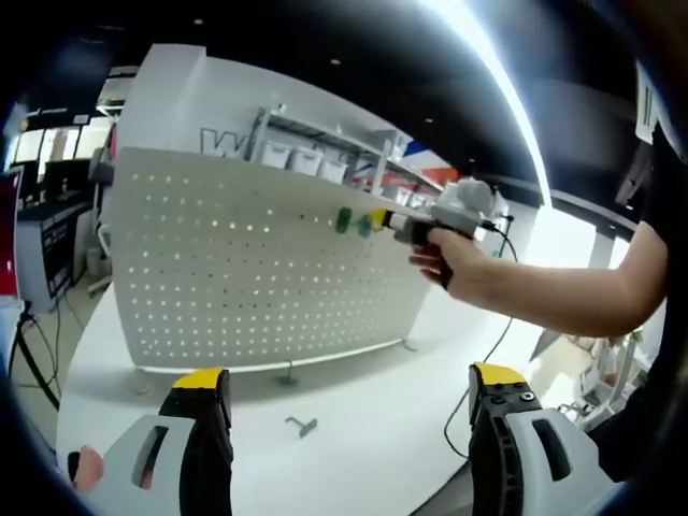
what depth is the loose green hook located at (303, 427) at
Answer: 0.288 m.
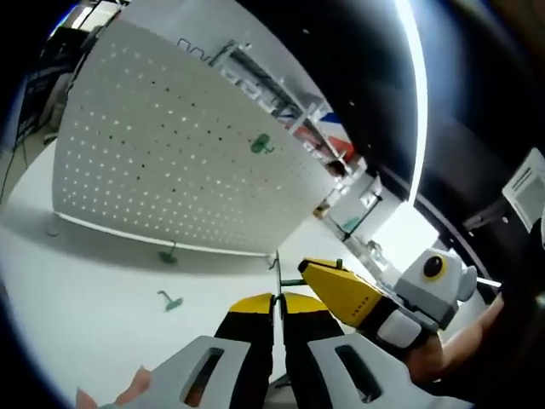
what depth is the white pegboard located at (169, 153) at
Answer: 0.258 m.
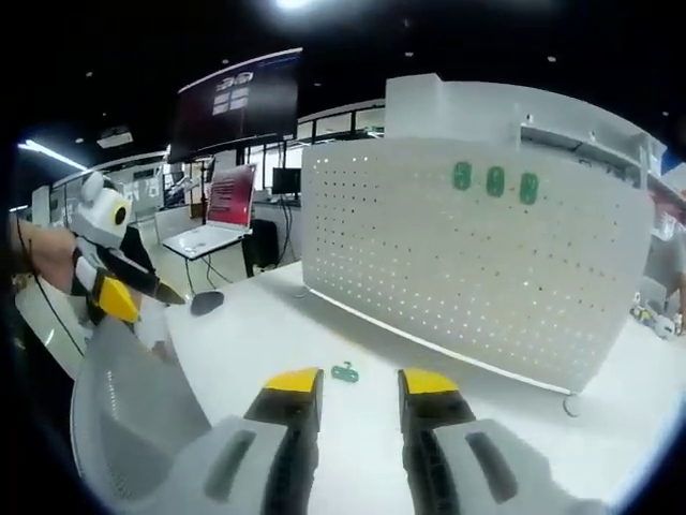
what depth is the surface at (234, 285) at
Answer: 0.594 m.
